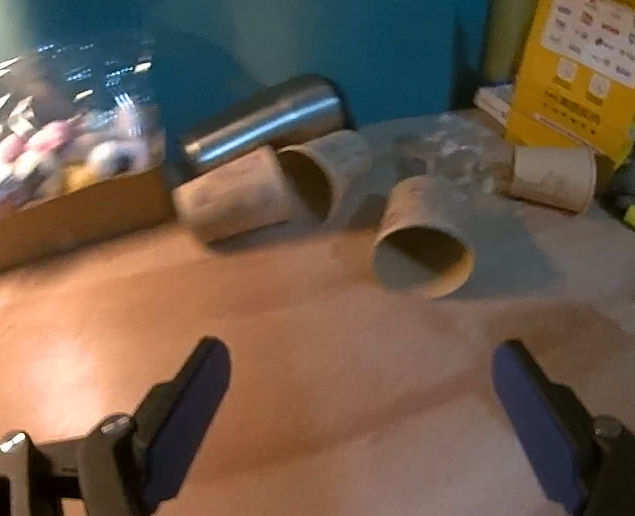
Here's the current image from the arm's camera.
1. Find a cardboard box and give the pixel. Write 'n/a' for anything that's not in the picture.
column 61, row 211
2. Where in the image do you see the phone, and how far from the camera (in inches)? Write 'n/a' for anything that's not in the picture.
n/a
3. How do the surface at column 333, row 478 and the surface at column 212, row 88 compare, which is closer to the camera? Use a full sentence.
Of the surface at column 333, row 478 and the surface at column 212, row 88, the lower depth value goes to the surface at column 333, row 478.
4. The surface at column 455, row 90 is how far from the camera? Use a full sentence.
The surface at column 455, row 90 is at a depth of 19.9 inches.
